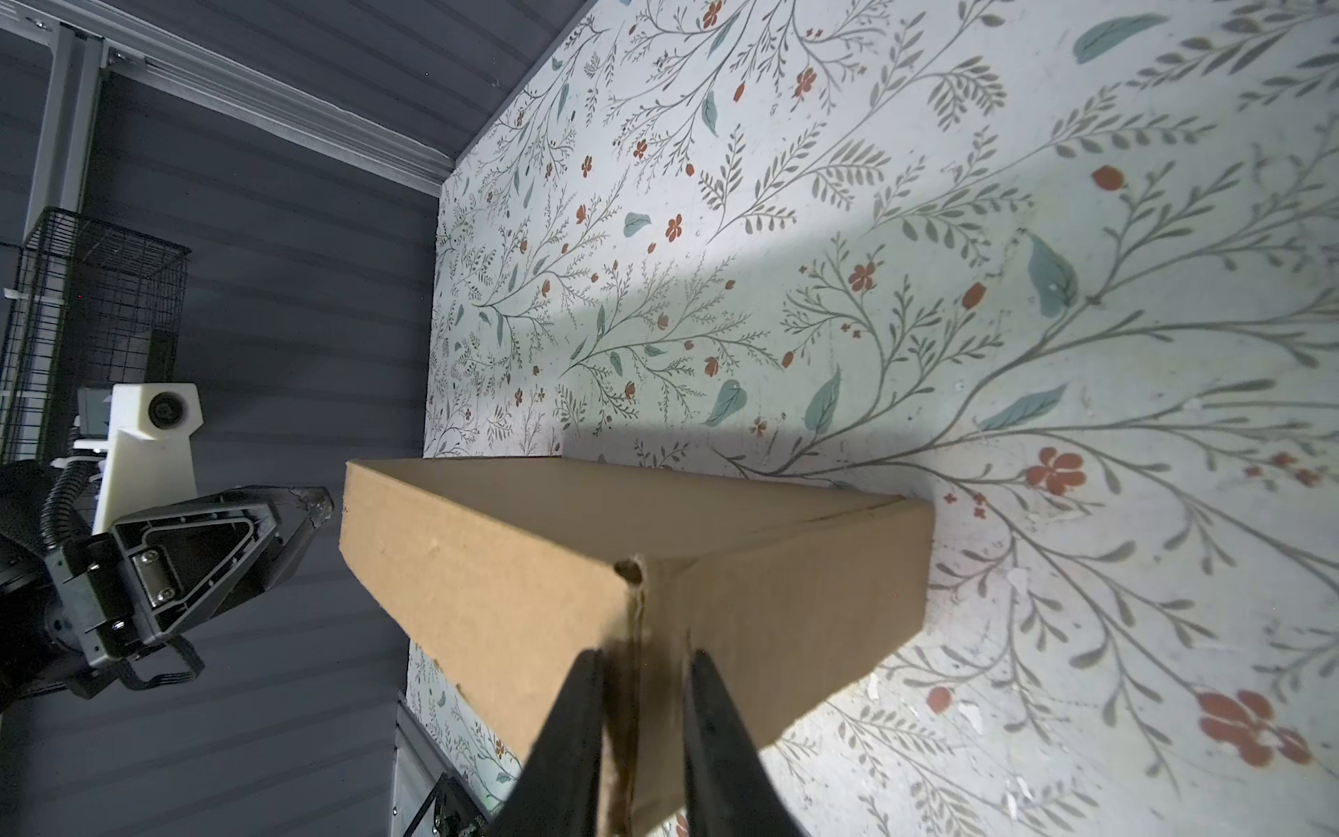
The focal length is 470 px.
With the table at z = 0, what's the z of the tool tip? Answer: 15.5 cm
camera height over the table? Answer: 22.1 cm
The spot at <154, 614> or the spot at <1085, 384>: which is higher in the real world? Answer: The spot at <154, 614>
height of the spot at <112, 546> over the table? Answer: 26.0 cm
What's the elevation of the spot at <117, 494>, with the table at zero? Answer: 26.2 cm
